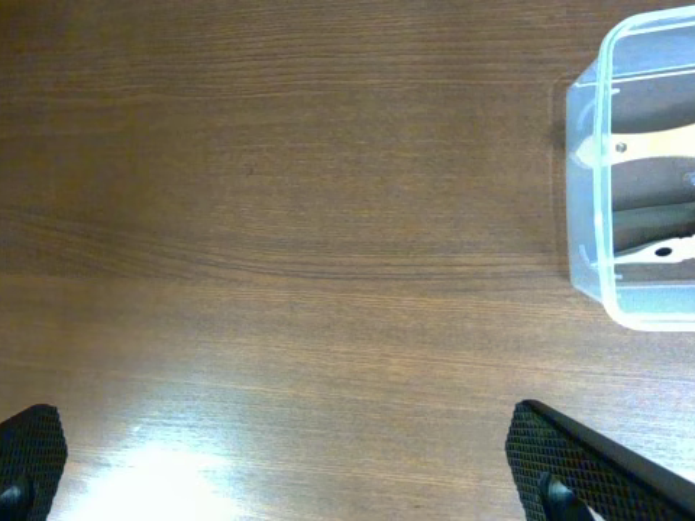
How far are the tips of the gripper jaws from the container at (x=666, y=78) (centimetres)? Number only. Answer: 41.7
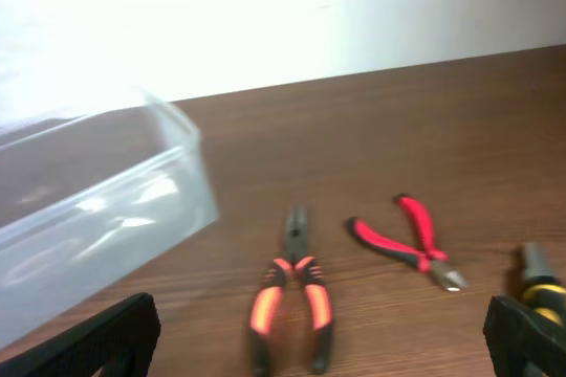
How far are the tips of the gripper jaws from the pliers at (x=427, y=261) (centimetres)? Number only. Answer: 20.2
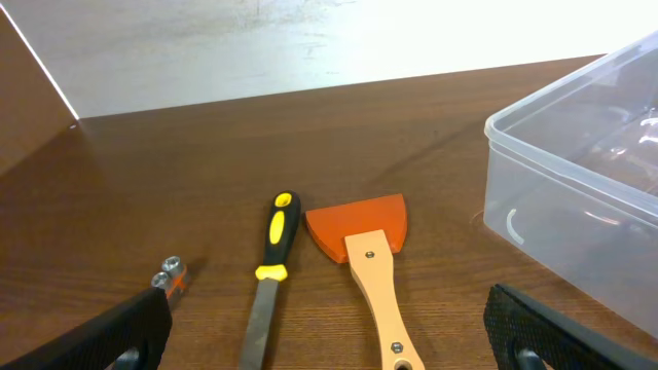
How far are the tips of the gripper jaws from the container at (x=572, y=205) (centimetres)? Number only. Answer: 18.9
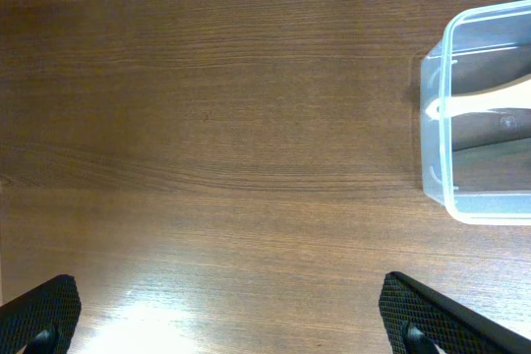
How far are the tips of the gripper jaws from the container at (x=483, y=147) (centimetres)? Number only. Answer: 39.2
